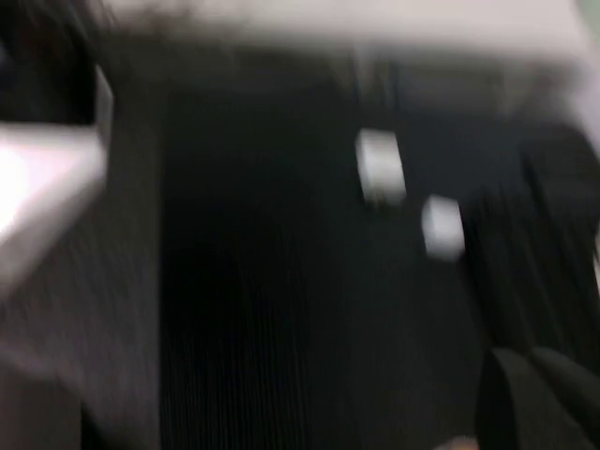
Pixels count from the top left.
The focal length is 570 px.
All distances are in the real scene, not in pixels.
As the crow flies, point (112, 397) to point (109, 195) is eight inches.
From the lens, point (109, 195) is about twenty-three inches away.
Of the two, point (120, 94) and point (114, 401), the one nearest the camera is point (114, 401).
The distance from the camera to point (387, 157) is twenty-six inches.
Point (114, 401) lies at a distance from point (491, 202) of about eighteen inches.
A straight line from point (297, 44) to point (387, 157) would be nine inches long.
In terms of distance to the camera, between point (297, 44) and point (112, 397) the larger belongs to point (297, 44).
